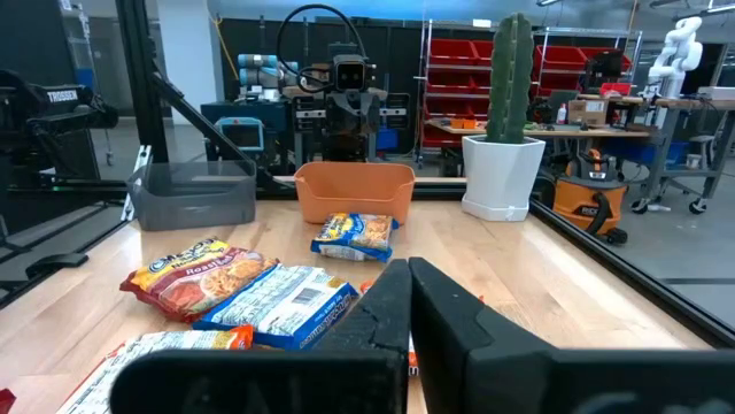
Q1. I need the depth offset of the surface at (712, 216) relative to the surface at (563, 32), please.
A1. about -1.25 m

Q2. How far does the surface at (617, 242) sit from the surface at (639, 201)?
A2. about 0.99 m

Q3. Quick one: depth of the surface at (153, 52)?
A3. about 0.64 m

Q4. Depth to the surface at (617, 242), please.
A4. about 2.56 m

